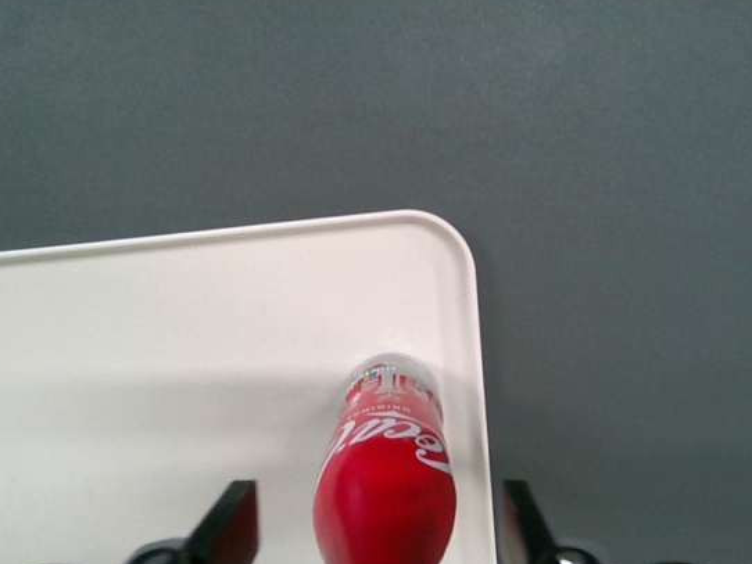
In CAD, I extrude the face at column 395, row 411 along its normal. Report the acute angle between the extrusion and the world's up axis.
roughly 85 deg
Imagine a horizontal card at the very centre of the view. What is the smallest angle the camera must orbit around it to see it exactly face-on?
roughly 7 deg
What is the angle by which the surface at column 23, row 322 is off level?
roughly 1 deg
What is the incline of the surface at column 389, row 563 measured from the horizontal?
roughly 69 deg
